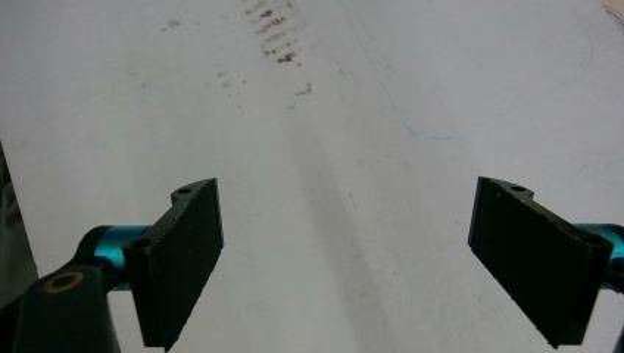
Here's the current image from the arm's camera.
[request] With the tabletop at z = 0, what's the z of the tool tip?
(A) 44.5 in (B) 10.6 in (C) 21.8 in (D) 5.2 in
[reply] (D)
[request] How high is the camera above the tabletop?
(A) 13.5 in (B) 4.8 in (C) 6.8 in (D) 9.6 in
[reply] (D)
